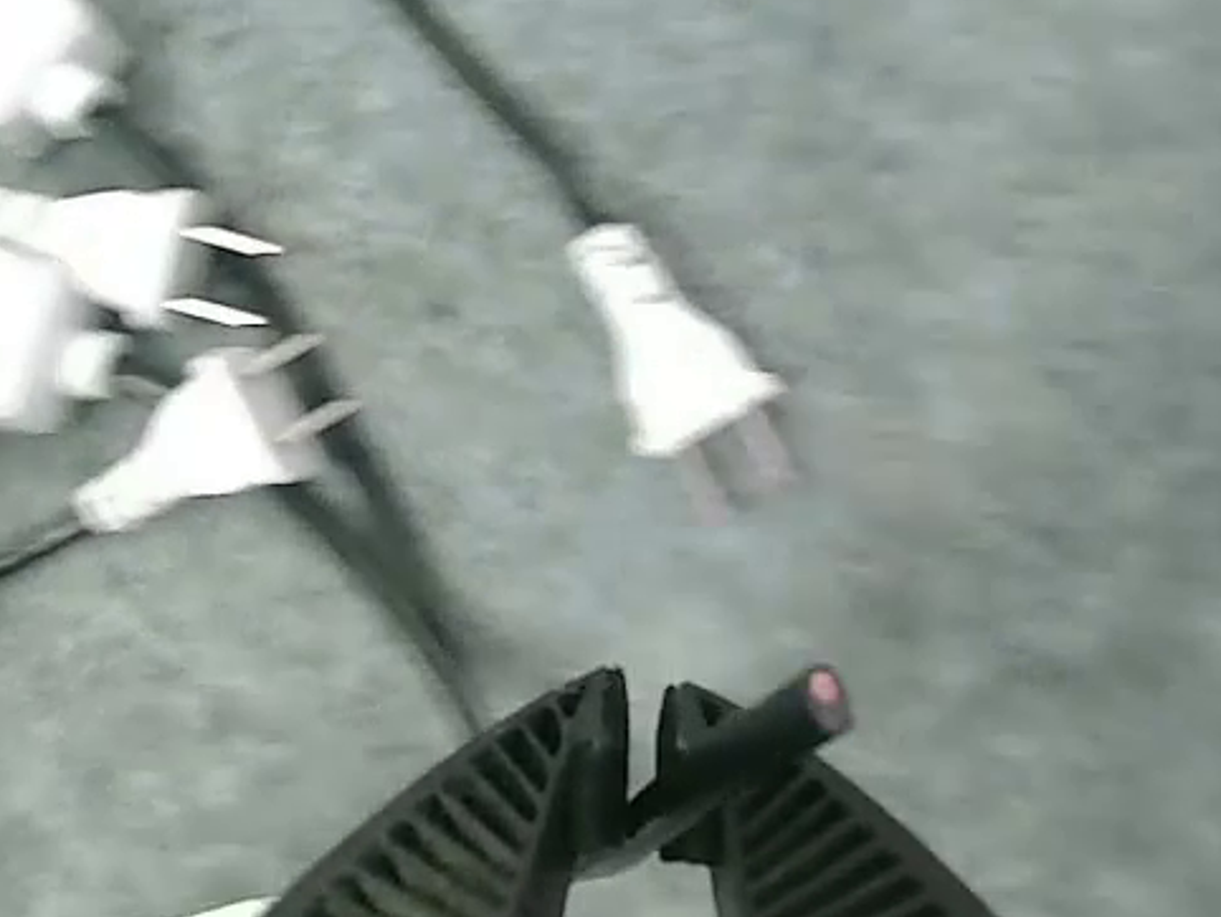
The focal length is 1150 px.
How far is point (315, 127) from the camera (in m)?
0.215
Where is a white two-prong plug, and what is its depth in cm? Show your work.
Pixel: (130, 246)
Endpoints: (112, 307), (115, 190)
Apparent span = sqrt((115 - 112)**2 + (307 - 190)**2) = 117 px
Real span ~ 2.0 cm
Depth = focal length * real span / apparent span = 1150 * 2.0 / 117 = 19.7 cm
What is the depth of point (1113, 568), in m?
0.198
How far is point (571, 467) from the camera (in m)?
0.204
